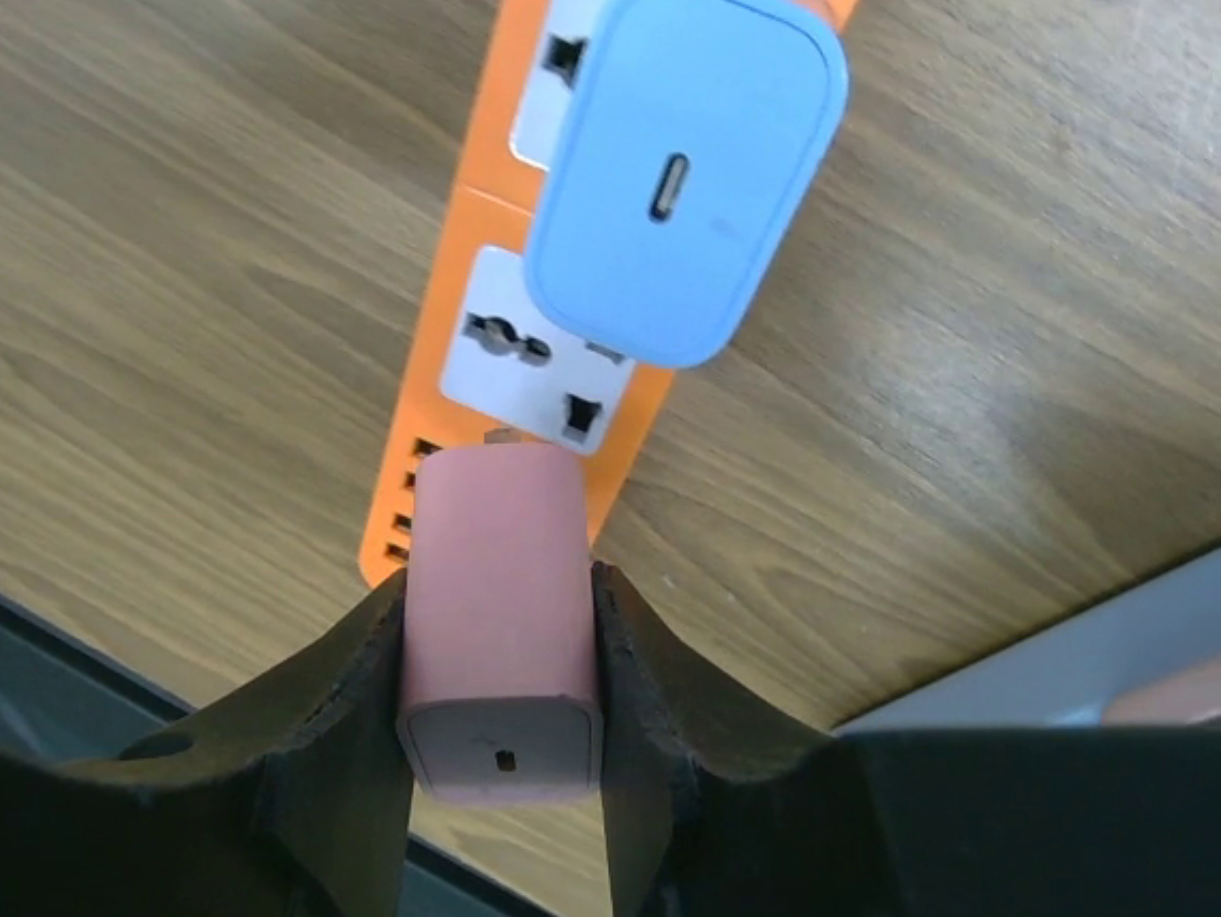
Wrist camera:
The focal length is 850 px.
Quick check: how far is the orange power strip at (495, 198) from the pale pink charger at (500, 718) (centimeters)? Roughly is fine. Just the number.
8
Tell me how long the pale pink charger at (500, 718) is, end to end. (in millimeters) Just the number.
54
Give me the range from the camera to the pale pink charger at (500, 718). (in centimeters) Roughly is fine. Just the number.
11
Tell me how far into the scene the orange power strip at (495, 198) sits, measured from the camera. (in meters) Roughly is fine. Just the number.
0.14
